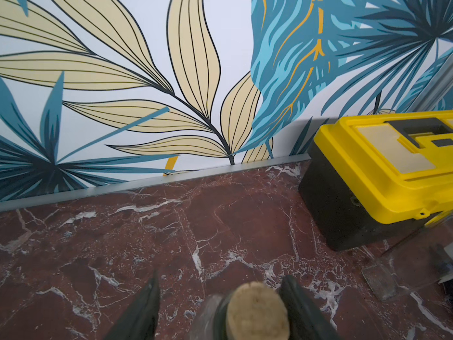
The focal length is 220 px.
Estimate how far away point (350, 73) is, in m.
0.48
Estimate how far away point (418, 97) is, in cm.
60.0
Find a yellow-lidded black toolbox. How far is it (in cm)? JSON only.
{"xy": [397, 168], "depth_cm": 29.9}
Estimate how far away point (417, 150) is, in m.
0.34
